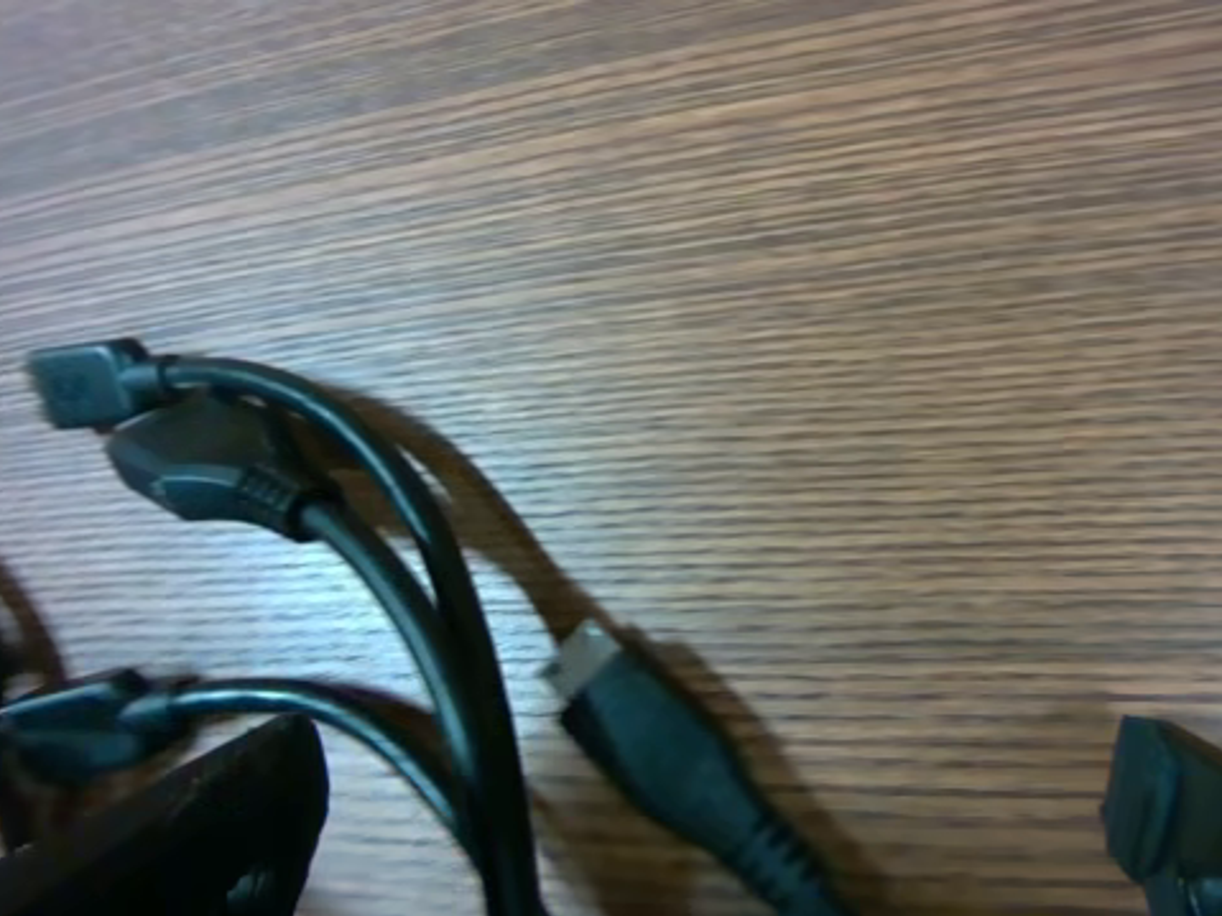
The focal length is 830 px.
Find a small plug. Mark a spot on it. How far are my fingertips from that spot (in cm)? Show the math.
Where the fingertips would meet: at (727, 761), depth ~ 9.5 cm
Small plug: at (93, 378), depth ~ 14.7 cm
Ahead = object depth - fingertip depth = 14.7 - 9.5 = 5.2 cm
Right of the fingertips ~ -11.4 cm
Down from the fingertips ~ -4.9 cm
Total distance = sqrt(ahead**2 + right**2 + down**2) = sqrt(5.2**2 + (-11.4)**2 + (-4.9)**2) = 13.5 cm
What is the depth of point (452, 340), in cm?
13.8
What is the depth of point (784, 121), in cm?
13.1
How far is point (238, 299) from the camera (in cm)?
15.1
